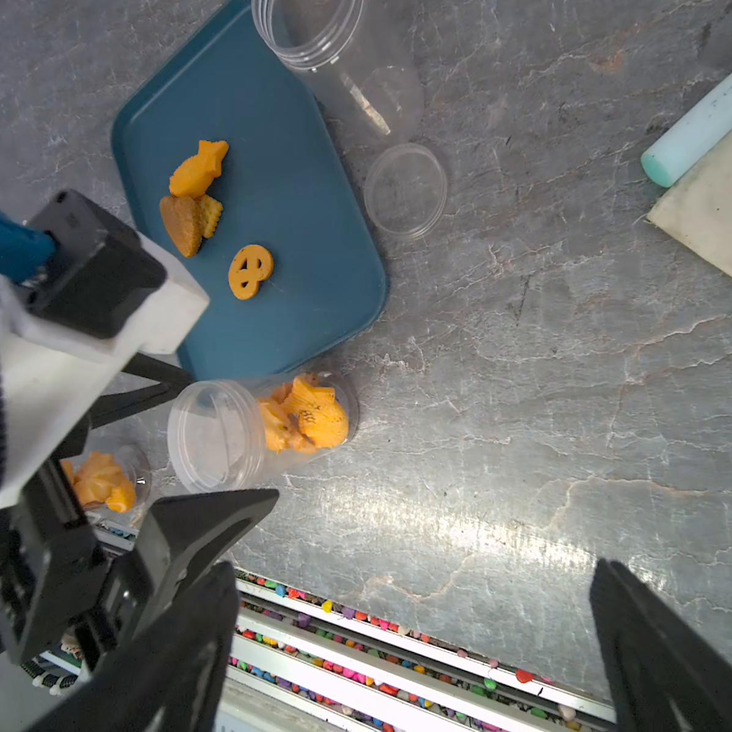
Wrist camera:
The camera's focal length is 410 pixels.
Input: Relative to the gripper's current aim, how far over and up or down is the teal tray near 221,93?
Output: left by 0.184 m, up by 0.122 m
Input: Distance the end effector must still advance to come level with the teal tray?
Output: 0.383 m
Input: tcp to the lid near 404,194 along the approach axis, how far
Output: 0.279 m
Input: to point at the lid near 404,194 how must the gripper move in left right and up down
Output: left by 0.010 m, up by 0.050 m
